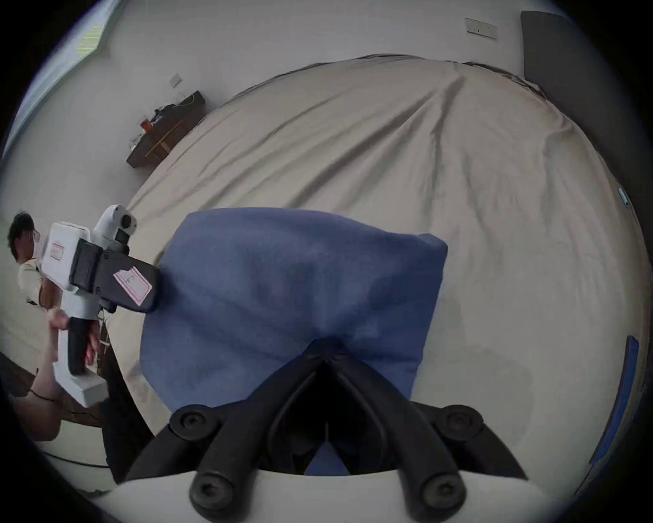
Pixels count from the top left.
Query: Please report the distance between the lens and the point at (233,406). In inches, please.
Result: It's 2.1 inches away.
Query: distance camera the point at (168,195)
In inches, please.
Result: The camera is 14.2 inches from the point at (168,195).
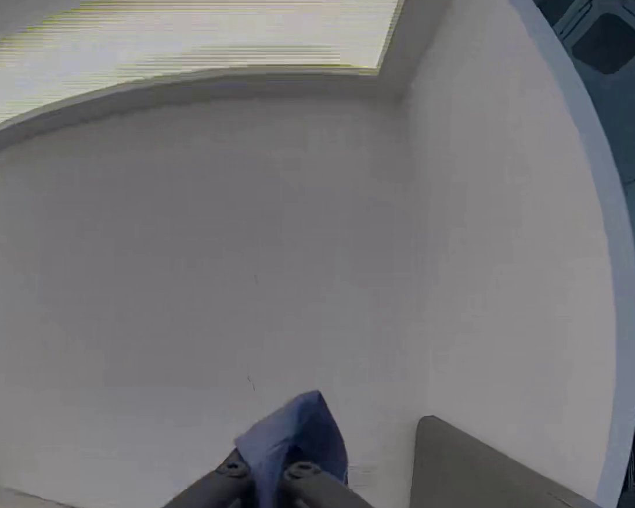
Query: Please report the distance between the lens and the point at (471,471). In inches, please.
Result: It's 27.8 inches away.
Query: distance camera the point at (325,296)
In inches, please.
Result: The camera is 48.2 inches from the point at (325,296).
